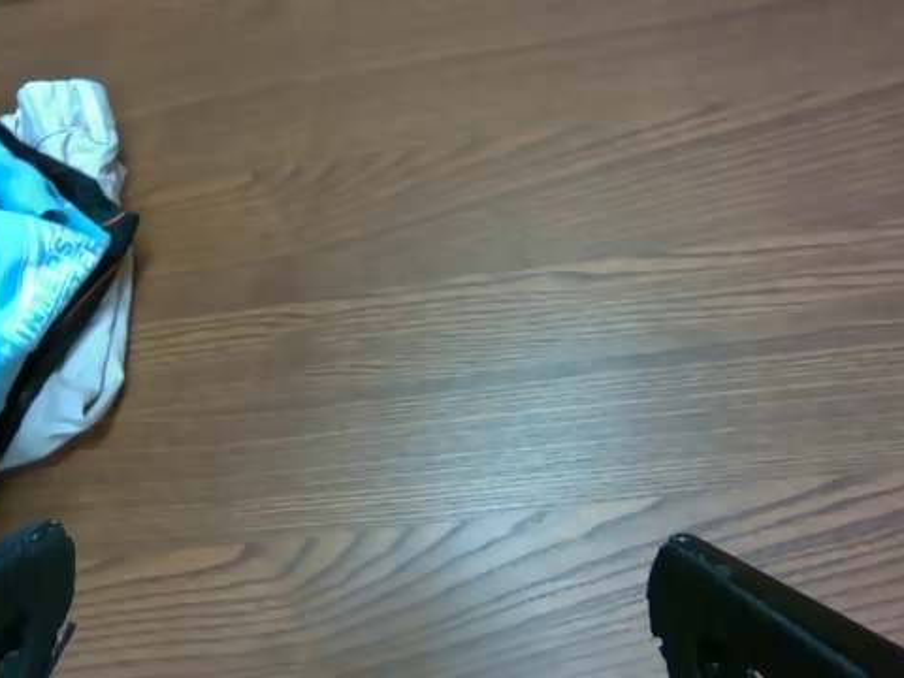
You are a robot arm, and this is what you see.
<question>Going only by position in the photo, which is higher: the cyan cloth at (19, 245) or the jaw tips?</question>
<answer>The cyan cloth at (19, 245).</answer>
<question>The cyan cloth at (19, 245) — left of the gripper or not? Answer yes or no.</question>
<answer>yes</answer>
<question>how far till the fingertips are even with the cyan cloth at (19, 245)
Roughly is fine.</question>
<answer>Roughly 10 in.</answer>
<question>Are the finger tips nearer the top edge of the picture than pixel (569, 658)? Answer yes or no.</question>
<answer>Yes.</answer>
